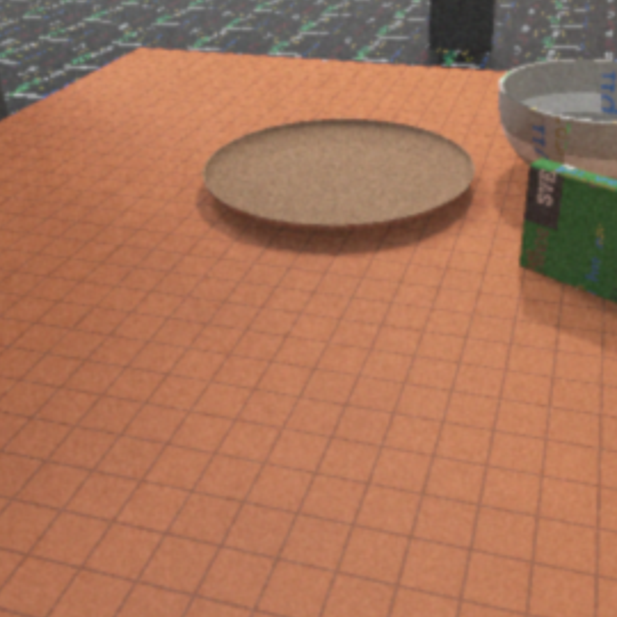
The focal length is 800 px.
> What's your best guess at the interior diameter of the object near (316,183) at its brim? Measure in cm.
13.5 centimetres.
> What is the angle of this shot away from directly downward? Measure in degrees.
57 deg.
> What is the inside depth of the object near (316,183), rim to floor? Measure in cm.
0.9 centimetres.
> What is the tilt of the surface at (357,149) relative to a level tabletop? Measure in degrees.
2 deg.
